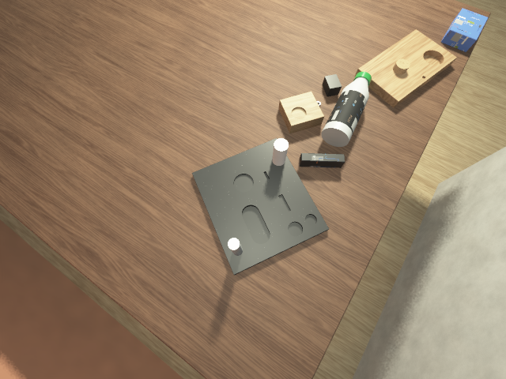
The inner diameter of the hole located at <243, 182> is 34 mm.
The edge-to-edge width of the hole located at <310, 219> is 19 mm.
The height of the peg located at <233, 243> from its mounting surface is 70 mm.
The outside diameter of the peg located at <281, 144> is 23 mm.
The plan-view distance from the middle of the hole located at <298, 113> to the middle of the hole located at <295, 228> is 209 mm.
